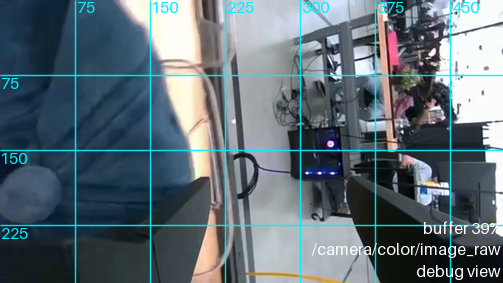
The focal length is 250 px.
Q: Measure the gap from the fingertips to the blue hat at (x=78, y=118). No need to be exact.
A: 8cm
